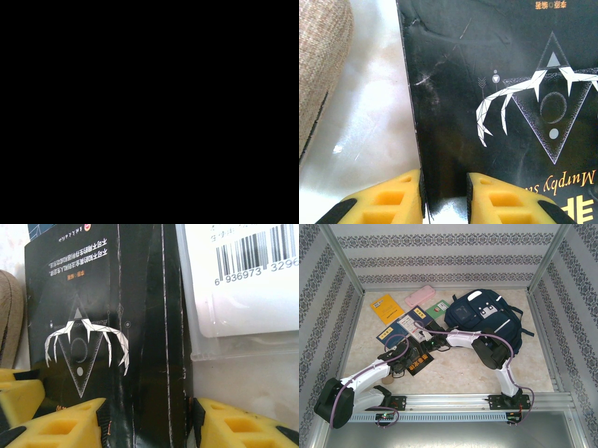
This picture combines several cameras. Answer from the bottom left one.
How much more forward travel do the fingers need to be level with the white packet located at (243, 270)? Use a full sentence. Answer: Along the gripper's pointing direction, the white packet located at (243, 270) lies ahead of the fingertips by 6 millimeters.
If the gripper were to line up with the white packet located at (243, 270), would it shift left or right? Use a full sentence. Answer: In this image, the white packet located at (243, 270) sits on the gripper's right.
